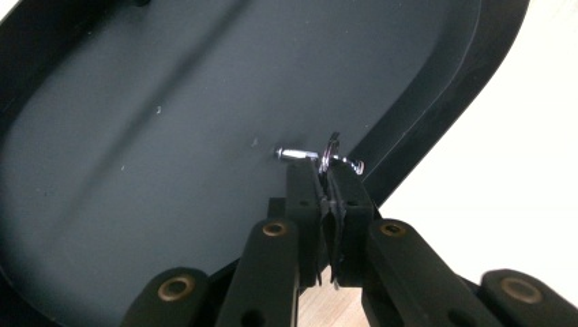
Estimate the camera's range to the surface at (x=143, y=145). 0.143m
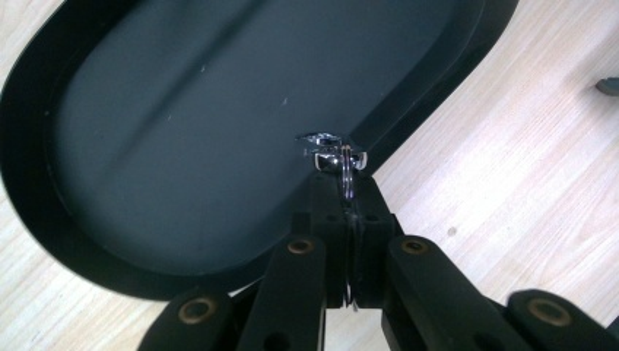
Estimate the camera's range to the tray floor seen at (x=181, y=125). 0.177m
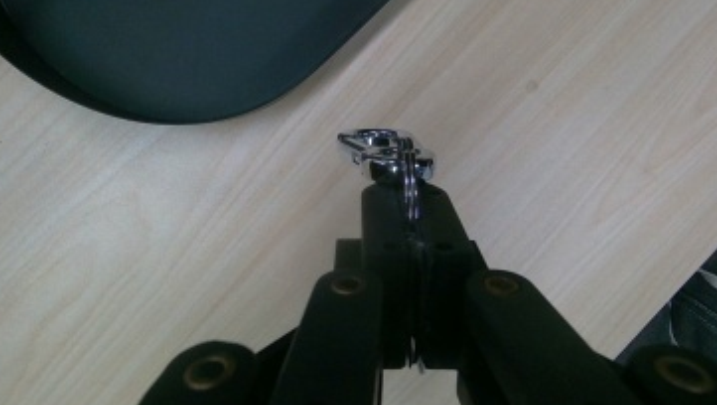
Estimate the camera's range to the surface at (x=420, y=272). 0.084m
